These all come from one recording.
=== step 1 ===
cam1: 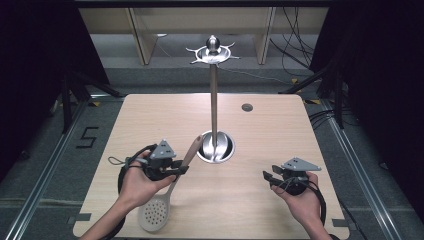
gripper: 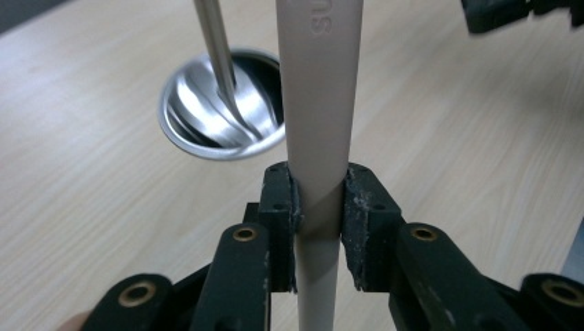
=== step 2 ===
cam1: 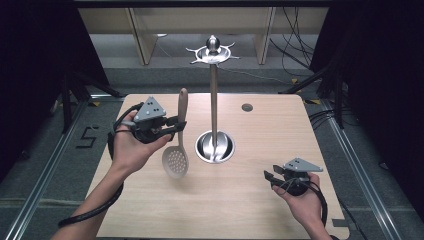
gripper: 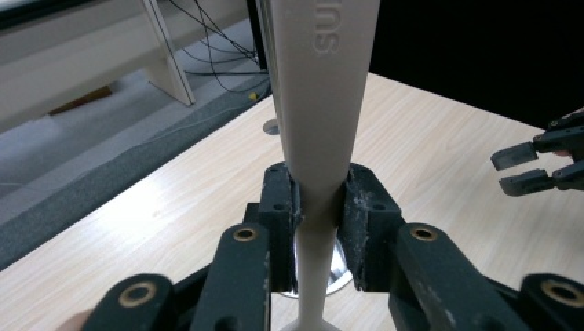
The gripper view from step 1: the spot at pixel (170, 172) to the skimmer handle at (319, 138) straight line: 22.0 cm
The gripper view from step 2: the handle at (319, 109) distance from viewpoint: 7.3 cm
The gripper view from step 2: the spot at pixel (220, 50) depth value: 226.5 cm
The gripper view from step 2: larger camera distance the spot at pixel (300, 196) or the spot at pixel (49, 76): the spot at pixel (49, 76)
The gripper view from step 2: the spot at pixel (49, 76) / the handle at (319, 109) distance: 162.3 cm
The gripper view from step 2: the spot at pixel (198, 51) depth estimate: 227.8 cm
